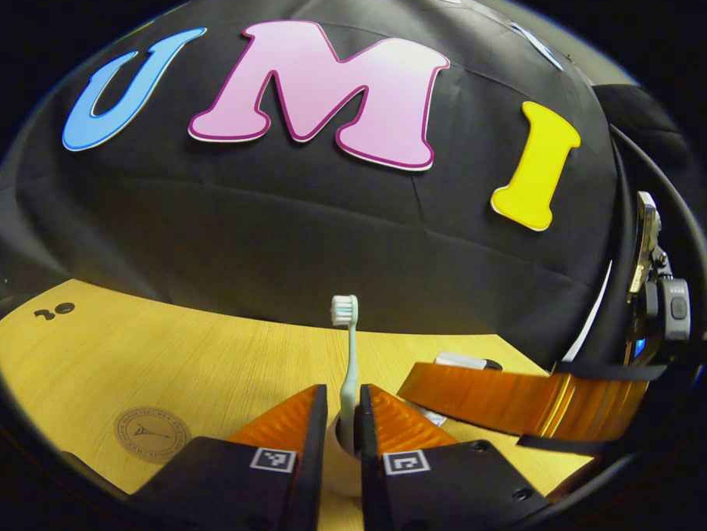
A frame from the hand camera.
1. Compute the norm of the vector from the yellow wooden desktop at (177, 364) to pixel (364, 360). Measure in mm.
About 281 mm
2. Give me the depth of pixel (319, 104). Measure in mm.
About 284 mm
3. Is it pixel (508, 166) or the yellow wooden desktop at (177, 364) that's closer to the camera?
The yellow wooden desktop at (177, 364)
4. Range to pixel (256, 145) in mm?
About 292 mm
